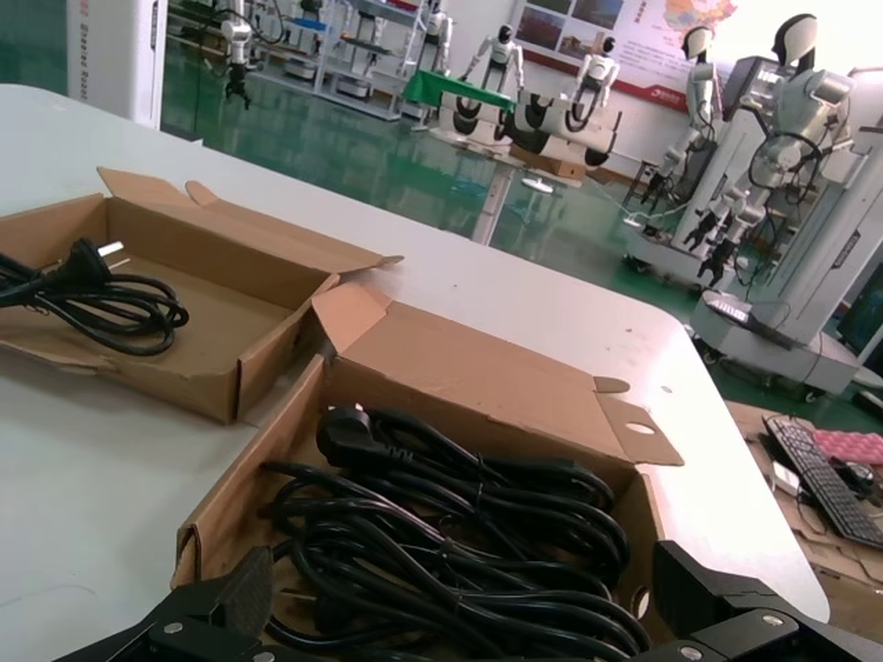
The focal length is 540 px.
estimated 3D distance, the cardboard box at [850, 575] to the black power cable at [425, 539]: 951 mm.
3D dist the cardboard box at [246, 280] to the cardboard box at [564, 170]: 1309 mm.
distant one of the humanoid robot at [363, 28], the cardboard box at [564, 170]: The humanoid robot.
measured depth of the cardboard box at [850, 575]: 879 mm.
